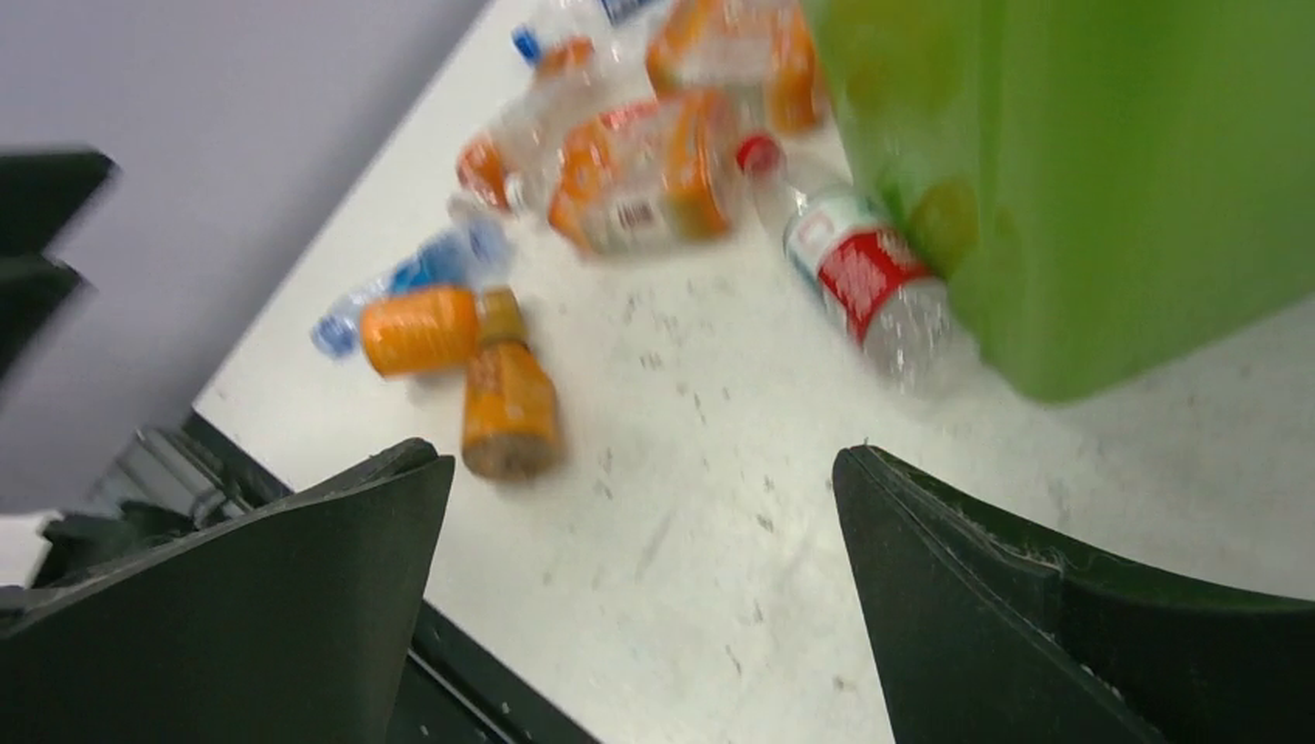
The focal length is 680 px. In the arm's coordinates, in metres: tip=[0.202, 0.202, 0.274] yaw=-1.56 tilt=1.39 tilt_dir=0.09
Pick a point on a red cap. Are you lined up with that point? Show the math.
Red cap: at (760, 155)
Spot straight below the gripper: (841, 622)
Error right in the image: about -0.009 m
Error up in the image: about 0.313 m
Image right, in the arm's axes = (cos(yaw), sin(yaw)) = (cos(-1.56), sin(-1.56)) = (0.011, -1.000)
Image up, in the arm's axes = (-sin(yaw), cos(yaw)) = (1.000, 0.011)
Move = error right * image right + error up * image up = -0.009 * (0.011, -1.000) + 0.313 * (1.000, 0.011) = (0.313, 0.012) m
Goal = tip + move = (0.202, 0.202) + (0.313, 0.012) = (0.515, 0.214) m
Length of the move = sqrt(0.313^2 + 0.012^2) = 0.313 m
Lined up (within 0.02 m)? 0.313 >= 0.02, so no
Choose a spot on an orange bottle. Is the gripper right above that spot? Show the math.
Orange bottle: at (509, 430)
Spot straight below the gripper: (841, 622)
Error right in the image: about -0.187 m
Error up in the image: about 0.122 m
Image right, in the arm's axes = (cos(yaw), sin(yaw)) = (cos(-1.56), sin(-1.56)) = (0.011, -1.000)
Image up, in the arm's axes = (-sin(yaw), cos(yaw)) = (1.000, 0.011)
Move = error right * image right + error up * image up = -0.187 * (0.011, -1.000) + 0.122 * (1.000, 0.011) = (0.120, 0.188) m
Goal = tip + move = (0.202, 0.202) + (0.120, 0.188) = (0.322, 0.390) m
Length of the move = sqrt(0.120^2 + 0.188^2) = 0.223 m
Lined up (within 0.02 m)? 0.223 >= 0.02, so no
